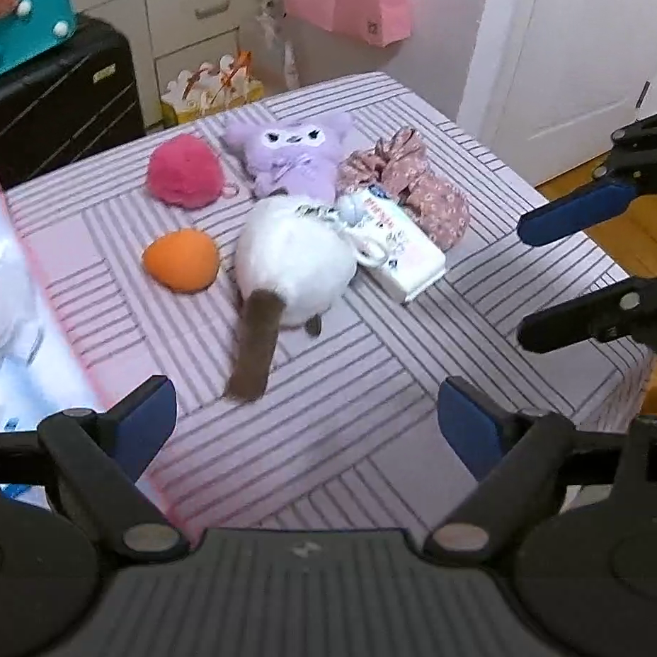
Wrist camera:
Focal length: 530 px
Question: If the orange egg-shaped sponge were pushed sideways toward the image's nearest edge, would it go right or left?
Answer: left

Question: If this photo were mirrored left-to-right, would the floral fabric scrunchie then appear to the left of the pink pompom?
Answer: yes

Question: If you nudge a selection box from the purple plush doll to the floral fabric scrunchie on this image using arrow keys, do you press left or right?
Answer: right

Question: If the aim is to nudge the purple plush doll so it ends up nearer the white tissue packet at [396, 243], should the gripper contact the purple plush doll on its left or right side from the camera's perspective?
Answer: left

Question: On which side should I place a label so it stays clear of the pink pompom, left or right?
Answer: right

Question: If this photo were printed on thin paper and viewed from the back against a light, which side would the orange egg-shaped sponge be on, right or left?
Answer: right

